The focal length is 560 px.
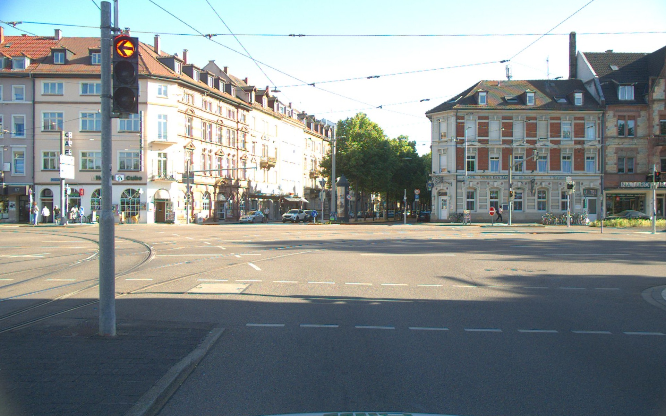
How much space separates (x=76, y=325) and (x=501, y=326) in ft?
17.5

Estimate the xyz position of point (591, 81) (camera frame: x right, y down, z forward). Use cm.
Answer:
(2715, -1265, 6017)

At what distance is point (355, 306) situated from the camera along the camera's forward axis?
8361 mm

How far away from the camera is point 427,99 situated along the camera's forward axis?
22620mm

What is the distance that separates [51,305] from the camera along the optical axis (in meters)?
8.09

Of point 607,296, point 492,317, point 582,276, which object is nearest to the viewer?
point 492,317

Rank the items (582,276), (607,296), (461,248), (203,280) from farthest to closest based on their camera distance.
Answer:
(461,248)
(582,276)
(203,280)
(607,296)

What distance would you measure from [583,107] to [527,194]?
34.0 ft

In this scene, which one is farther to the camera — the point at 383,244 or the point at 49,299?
the point at 383,244

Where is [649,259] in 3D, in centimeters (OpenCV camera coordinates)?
(896, 152, 1615)

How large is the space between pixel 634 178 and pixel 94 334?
62.0 meters

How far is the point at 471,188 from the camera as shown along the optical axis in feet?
191

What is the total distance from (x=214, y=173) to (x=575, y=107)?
40948mm

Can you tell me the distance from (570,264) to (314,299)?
880 centimetres

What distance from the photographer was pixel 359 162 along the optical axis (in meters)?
67.0

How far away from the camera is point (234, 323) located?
7091 mm

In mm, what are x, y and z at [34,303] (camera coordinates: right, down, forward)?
(-4415, 1373, 8125)

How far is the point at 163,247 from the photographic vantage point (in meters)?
18.9

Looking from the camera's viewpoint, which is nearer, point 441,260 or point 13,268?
point 13,268

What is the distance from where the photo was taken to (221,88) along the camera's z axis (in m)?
72.0

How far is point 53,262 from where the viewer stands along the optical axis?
13949 mm

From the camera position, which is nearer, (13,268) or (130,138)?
(13,268)

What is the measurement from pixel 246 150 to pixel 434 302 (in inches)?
2699
